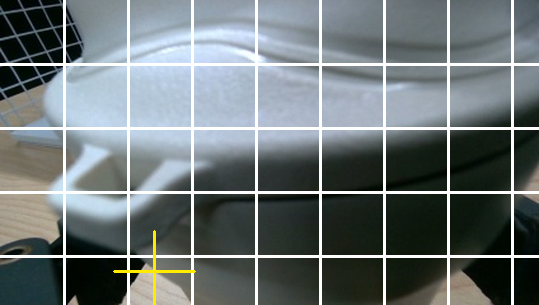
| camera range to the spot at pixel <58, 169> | 291 mm |
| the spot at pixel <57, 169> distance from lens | 291 mm |
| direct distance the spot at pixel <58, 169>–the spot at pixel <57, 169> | 2 mm |
